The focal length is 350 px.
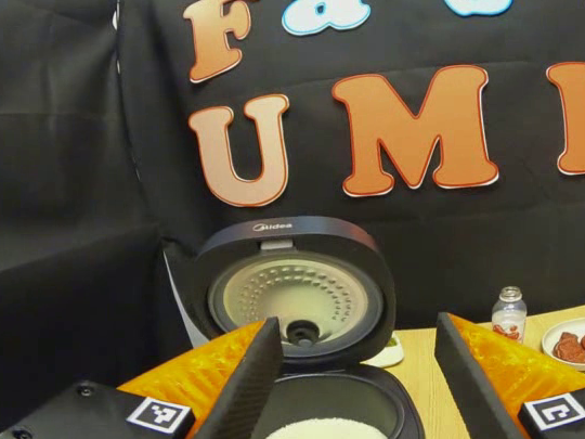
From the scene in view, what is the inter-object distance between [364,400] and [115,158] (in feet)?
3.260

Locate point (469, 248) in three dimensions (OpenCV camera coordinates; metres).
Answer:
(0.410, 0.088, 0.737)

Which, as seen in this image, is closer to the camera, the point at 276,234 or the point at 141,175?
the point at 276,234

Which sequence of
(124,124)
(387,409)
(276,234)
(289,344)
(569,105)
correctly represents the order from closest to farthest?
(276,234) < (387,409) < (289,344) < (569,105) < (124,124)

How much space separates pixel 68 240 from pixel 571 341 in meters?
1.212

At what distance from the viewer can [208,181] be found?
3.290ft

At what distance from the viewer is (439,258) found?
77.5cm

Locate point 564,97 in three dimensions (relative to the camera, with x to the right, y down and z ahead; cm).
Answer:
(59.2, -29.4, 54.2)

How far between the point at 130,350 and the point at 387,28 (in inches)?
48.55

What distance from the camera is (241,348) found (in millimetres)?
128

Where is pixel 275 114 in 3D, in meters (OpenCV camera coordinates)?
(-0.049, -0.301, 0.848)

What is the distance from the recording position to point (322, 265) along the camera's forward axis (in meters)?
0.361

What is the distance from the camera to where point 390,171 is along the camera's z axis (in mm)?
771

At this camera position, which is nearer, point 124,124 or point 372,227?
point 372,227

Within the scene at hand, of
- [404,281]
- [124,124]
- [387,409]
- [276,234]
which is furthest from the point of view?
[124,124]

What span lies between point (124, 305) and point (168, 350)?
0.864 feet

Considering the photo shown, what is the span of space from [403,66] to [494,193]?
394 mm

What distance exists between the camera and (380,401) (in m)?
0.389

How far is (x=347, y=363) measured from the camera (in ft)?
1.466

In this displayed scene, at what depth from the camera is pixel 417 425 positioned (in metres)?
0.307

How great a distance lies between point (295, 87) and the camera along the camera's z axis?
2.661 feet

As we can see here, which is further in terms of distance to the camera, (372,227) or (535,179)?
(372,227)

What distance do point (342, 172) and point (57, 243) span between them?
773mm
